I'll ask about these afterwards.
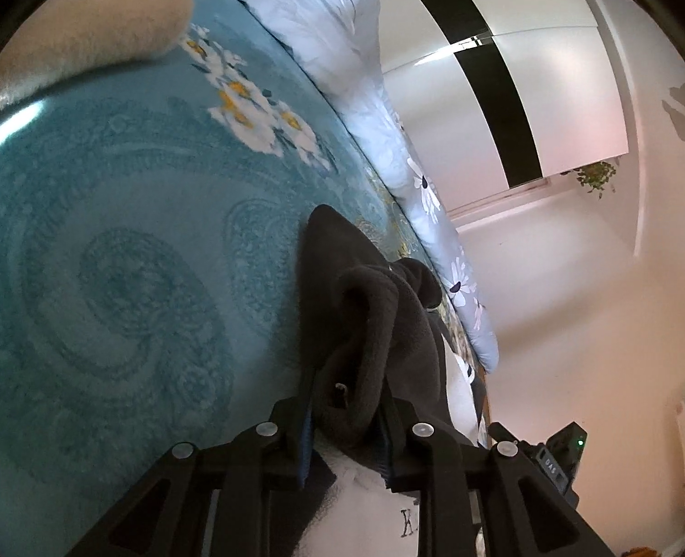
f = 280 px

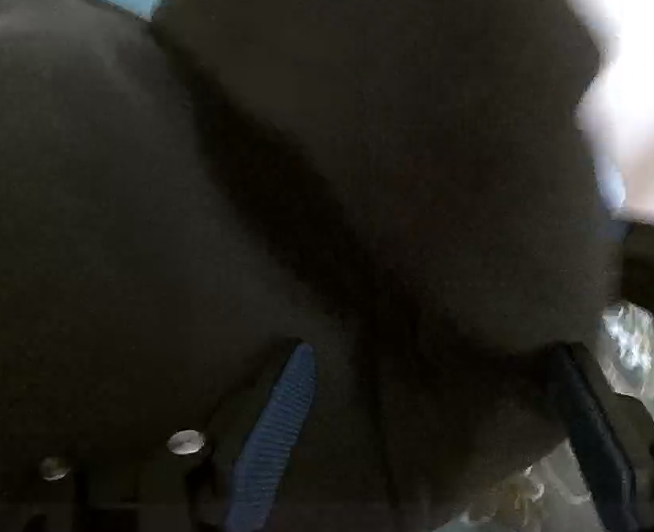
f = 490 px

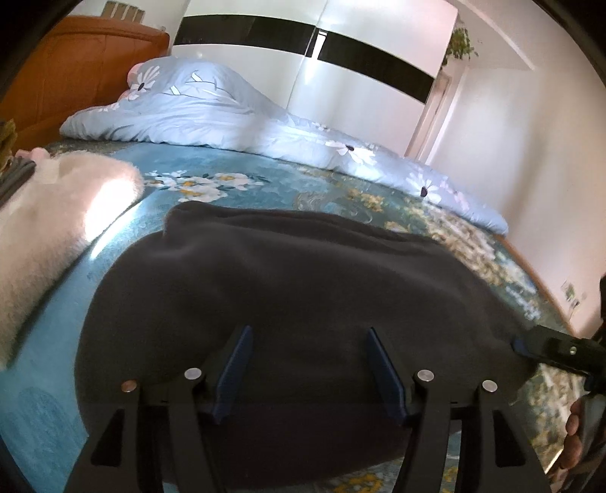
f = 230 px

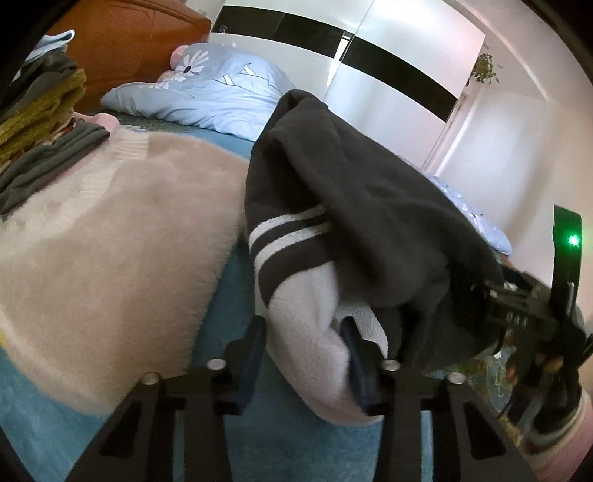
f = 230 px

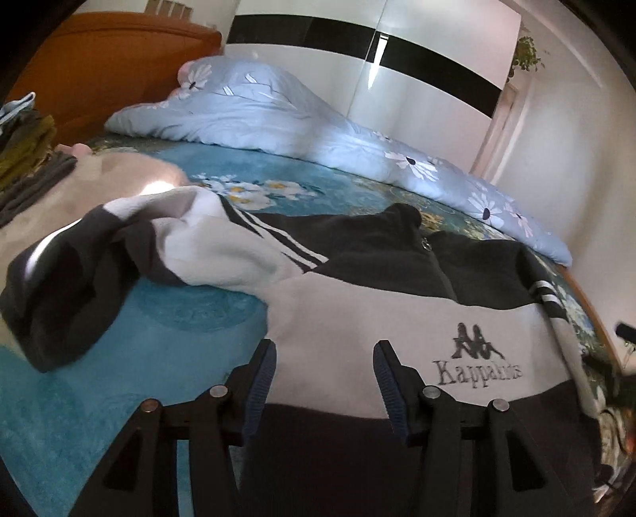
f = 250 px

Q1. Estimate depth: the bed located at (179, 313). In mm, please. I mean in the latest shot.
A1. 167 mm

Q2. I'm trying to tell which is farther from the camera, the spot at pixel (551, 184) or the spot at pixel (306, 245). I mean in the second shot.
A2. the spot at pixel (306, 245)

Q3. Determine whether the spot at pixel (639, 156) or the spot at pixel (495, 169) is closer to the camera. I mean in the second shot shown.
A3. the spot at pixel (495, 169)

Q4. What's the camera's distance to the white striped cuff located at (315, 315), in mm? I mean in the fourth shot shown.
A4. 100 mm

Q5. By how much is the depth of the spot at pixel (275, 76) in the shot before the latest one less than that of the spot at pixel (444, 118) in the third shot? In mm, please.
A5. 1684 mm

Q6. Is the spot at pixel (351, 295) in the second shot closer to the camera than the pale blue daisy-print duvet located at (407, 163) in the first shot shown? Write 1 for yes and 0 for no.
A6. 1

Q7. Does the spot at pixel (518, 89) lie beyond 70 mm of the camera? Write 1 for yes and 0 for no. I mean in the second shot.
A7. 1

